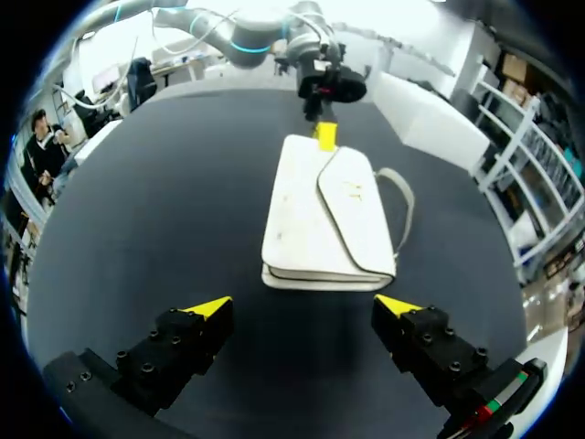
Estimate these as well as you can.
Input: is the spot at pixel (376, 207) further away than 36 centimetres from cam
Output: Nope.
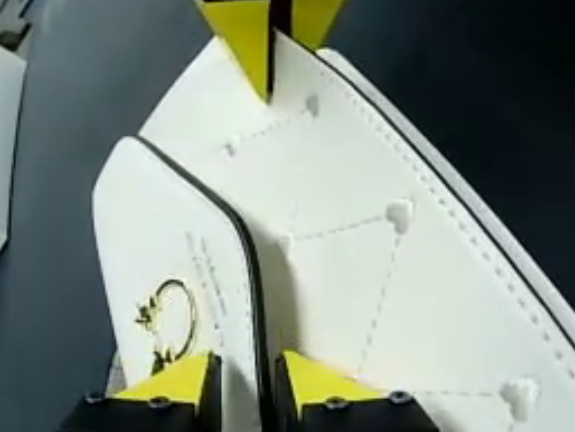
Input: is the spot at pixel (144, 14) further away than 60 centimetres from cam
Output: Nope.
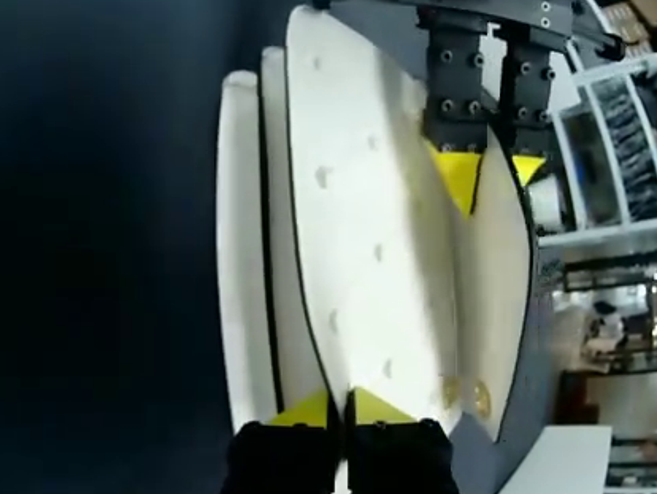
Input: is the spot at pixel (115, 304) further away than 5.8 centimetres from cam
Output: Yep.
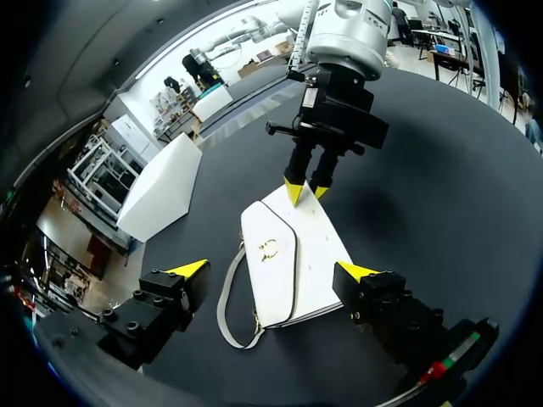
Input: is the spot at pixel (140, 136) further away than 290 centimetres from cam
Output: Yep.
